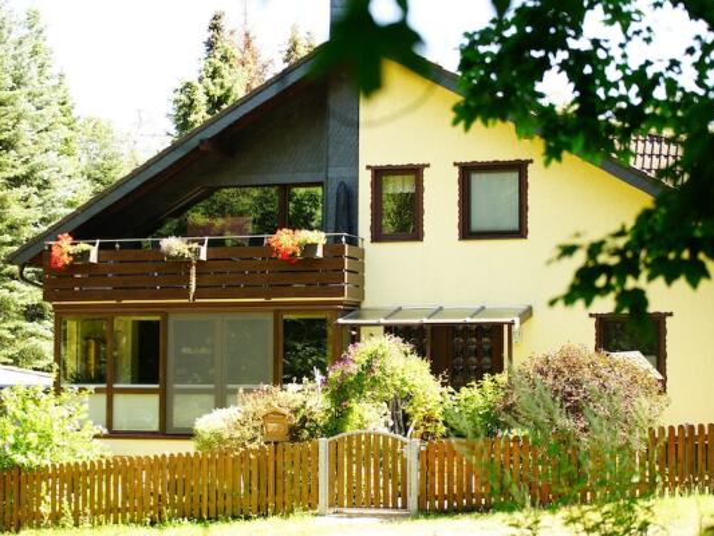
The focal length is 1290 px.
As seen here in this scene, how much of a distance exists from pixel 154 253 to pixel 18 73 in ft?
81.8

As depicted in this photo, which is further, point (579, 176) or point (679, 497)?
point (579, 176)

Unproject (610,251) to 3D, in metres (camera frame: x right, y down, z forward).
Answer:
(1.11, -0.07, 5.63)

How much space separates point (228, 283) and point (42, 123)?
2460cm

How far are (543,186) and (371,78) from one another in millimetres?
19482

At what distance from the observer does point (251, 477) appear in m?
16.5

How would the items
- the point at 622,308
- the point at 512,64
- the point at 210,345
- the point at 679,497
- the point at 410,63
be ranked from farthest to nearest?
the point at 210,345 > the point at 679,497 > the point at 512,64 > the point at 622,308 > the point at 410,63

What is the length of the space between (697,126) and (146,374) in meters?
18.2

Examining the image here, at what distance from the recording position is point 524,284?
21531 mm

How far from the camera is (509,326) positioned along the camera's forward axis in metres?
20.9

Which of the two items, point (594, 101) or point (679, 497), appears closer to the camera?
point (594, 101)

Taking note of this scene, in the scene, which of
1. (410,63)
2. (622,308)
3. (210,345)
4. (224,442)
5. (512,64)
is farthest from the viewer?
(210,345)

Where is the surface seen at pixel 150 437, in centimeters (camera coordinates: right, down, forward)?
(-351, 288, 2207)

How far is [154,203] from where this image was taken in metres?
23.9

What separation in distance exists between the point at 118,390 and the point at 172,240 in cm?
291

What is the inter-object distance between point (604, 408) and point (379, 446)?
9.25 ft

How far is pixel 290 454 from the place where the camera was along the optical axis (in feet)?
53.6

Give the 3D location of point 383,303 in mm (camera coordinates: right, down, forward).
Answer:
(458, 607, 22089)

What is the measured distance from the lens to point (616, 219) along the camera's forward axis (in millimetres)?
21098

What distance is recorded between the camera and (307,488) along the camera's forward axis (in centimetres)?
1628

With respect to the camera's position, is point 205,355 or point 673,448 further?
point 205,355

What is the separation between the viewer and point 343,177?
2252 cm

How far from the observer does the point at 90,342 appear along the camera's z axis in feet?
75.6
